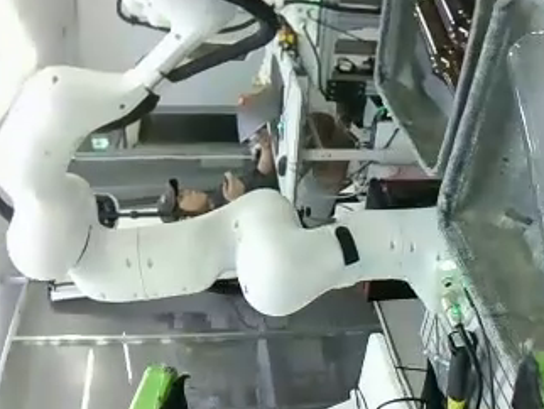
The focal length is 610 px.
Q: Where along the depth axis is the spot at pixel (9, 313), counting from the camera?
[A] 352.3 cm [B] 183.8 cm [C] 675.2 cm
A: A
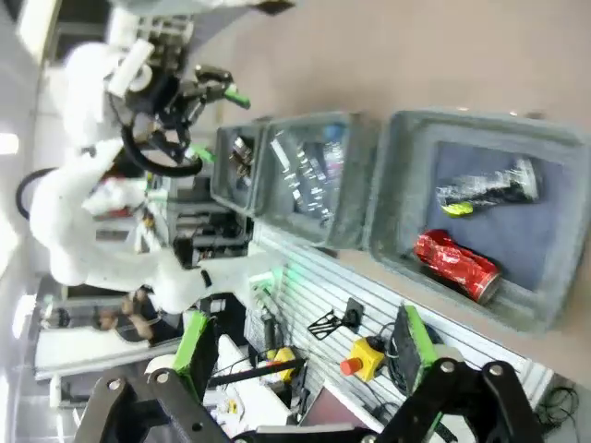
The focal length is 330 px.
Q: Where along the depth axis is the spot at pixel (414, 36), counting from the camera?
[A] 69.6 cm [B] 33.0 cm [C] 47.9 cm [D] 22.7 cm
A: C
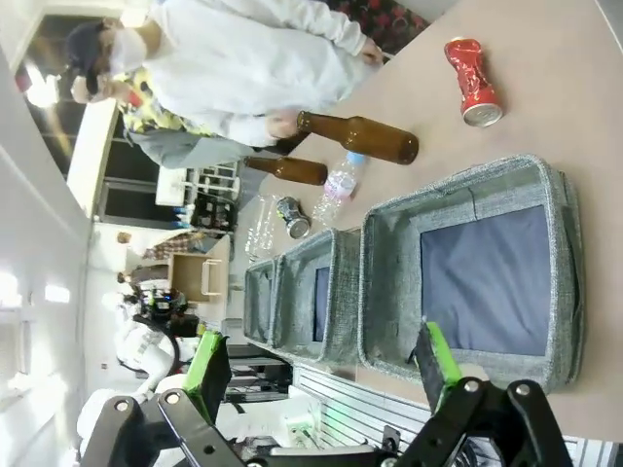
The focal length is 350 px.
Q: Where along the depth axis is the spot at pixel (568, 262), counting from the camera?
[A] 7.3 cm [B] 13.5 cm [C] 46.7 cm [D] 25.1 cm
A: D
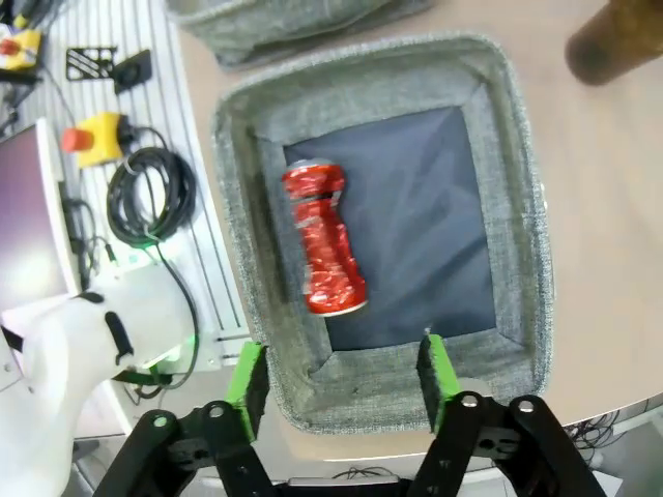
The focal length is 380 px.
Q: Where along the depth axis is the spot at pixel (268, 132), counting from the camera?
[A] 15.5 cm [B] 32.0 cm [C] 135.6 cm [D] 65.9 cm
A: B
